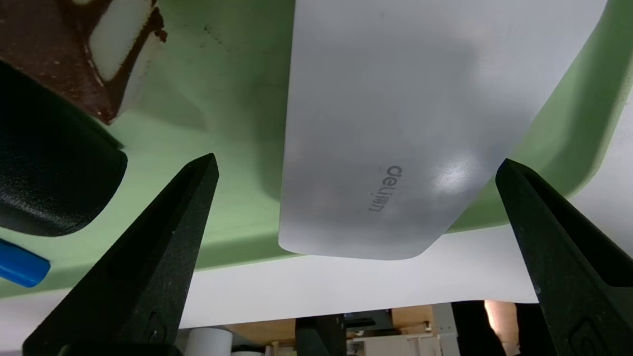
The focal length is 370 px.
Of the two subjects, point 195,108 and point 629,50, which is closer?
point 629,50

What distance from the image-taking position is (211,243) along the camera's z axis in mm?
205

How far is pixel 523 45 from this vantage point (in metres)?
0.074

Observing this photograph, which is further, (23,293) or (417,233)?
(23,293)

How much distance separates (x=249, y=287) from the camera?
25.9cm

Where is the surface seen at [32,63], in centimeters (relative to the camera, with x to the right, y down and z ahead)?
(-4.9, -2.0, 6.5)

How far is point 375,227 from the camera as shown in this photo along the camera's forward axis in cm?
12.6

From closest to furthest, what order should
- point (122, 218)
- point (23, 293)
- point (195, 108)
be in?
point (195, 108)
point (122, 218)
point (23, 293)

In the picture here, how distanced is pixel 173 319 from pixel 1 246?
18.9 centimetres

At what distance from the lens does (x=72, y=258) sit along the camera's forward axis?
0.740 feet

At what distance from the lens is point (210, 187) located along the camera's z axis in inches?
4.31

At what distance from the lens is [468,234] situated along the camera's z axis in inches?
7.56

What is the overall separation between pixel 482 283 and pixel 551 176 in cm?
12.4

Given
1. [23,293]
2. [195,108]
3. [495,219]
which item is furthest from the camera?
[23,293]

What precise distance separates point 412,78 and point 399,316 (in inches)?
109.44

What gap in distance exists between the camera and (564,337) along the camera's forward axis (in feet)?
0.263

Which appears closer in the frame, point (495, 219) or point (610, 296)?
point (610, 296)

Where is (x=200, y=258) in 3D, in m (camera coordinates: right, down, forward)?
(-0.066, 0.046, 0.207)

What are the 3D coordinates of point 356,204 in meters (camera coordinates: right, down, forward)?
(0.013, 0.008, 0.115)

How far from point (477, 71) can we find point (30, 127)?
12.0cm

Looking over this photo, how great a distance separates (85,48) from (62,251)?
203 mm

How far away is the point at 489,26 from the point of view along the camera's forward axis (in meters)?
0.071

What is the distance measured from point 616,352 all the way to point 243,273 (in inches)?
8.20
